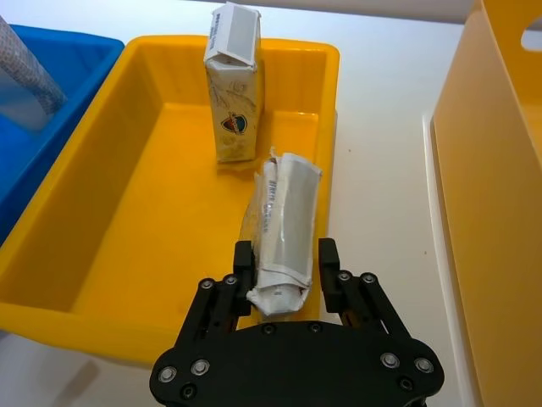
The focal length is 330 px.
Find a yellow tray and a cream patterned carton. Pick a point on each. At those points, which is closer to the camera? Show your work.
Yellow tray: at (101, 230), depth ≈ 25.4 cm
Cream patterned carton: at (284, 217), depth ≈ 13.4 cm
Compare the depths: 13.4 < 25.4
Closer to the camera: cream patterned carton
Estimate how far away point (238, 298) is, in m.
0.14
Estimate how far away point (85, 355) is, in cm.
22.8
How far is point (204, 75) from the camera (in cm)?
30.6
